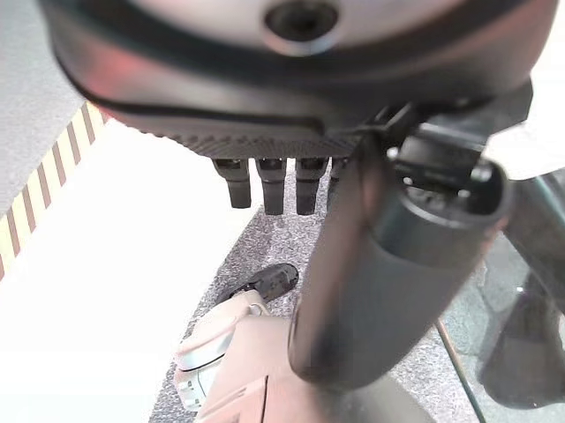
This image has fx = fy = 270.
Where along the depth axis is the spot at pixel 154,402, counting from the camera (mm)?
531 mm
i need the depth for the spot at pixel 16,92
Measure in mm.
615 mm
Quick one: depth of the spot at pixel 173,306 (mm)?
573 mm
